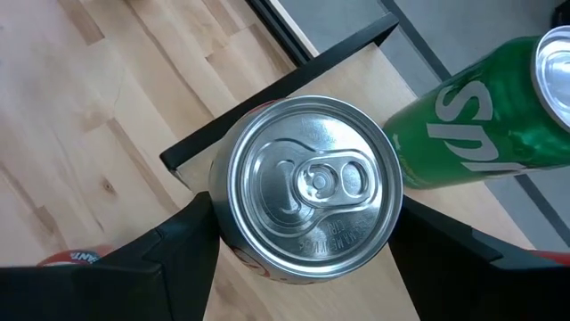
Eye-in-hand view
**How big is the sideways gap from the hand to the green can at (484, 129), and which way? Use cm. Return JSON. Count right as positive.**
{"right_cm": 8.3}

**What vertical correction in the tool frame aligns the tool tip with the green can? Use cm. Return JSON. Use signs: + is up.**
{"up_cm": 2.1}

